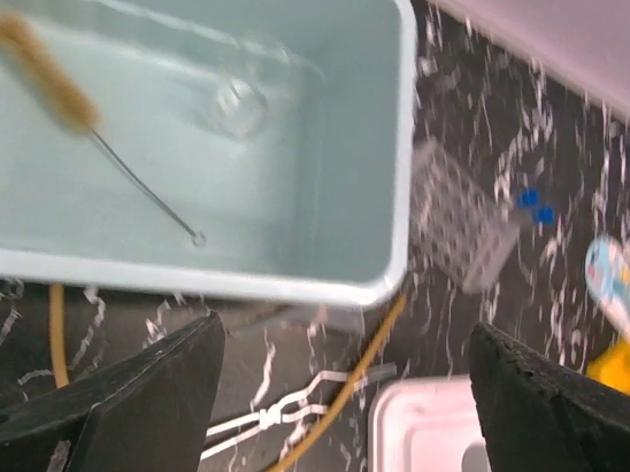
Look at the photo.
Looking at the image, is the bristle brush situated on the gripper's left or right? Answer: Left for the bristle brush.
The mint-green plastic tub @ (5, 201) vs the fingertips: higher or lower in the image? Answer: In the image, the mint-green plastic tub @ (5, 201) appears higher than the fingertips.
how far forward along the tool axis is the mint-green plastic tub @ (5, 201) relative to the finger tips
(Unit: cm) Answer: About 16.1 centimetres along the axis.
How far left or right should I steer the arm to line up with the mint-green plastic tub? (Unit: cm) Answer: It's 22.9 centimetres left.
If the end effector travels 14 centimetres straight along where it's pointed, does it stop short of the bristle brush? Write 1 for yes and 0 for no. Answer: 1
